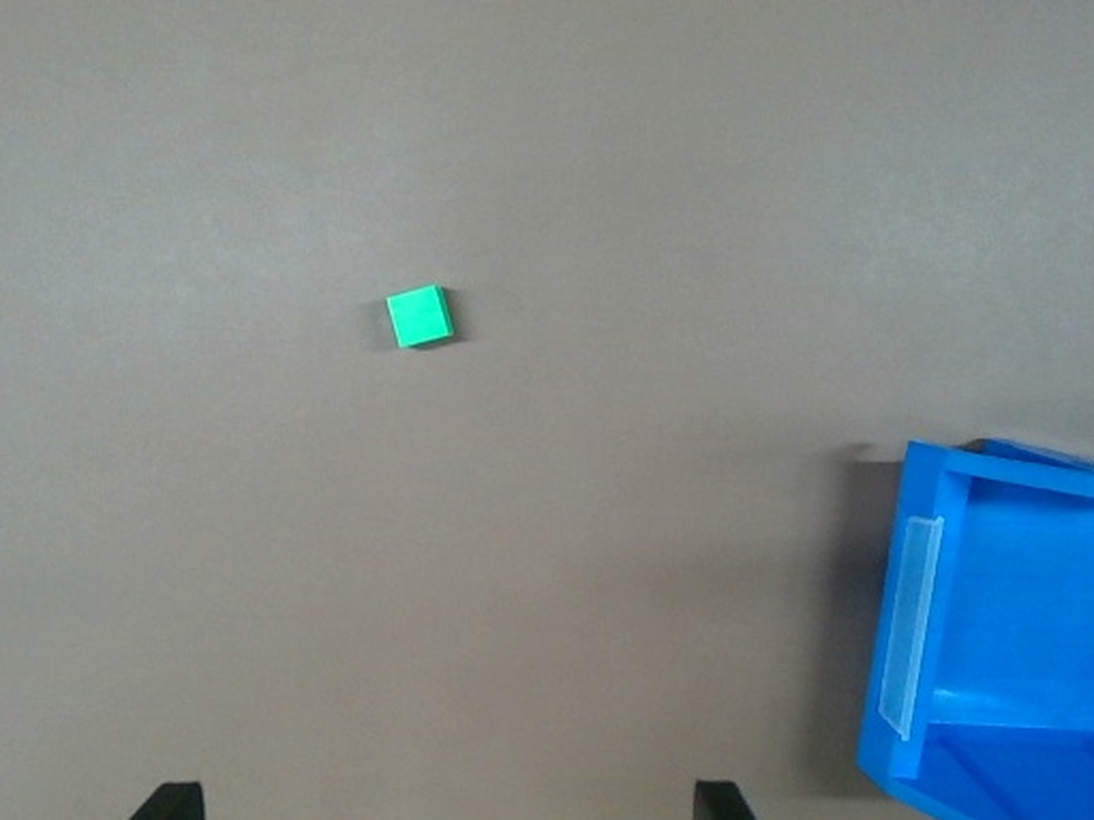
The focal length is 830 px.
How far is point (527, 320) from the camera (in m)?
0.579
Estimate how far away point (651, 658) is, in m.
0.631
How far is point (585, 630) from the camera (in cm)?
62.9
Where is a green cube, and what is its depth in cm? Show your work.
Pixel: (418, 311)
Endpoints: (392, 323), (446, 309)
Apparent span = sqrt((446 - 392)^2 + (323 - 309)^2) = 56 px
True span ≈ 3.8 cm
Distance = focal length * true span / apparent span = 830 * 3.8 / 56 = 56.3 cm
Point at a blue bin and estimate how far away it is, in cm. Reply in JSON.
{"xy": [1022, 718], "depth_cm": 62.6}
